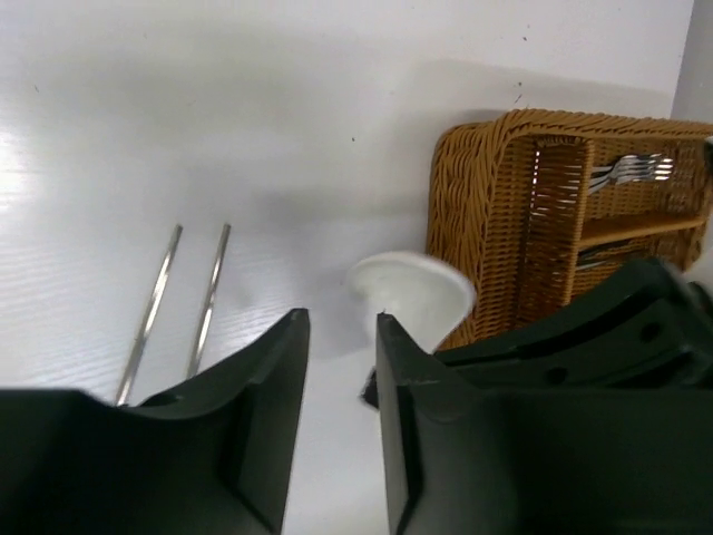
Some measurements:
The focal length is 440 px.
Question: Seen from the camera, which is farther off, the point at 535,361 or the point at 426,230?
Answer: the point at 426,230

Question: Seen from the camera, which is farther off, the point at 350,271 or the point at 31,295?
Answer: the point at 350,271

Question: Seen from the camera, which is farther off, the point at 214,164 or the point at 607,98?
Answer: the point at 607,98

Question: does the camera sit more than 40 centimetres from the point at 275,78
Reply YES or NO.
Answer: NO

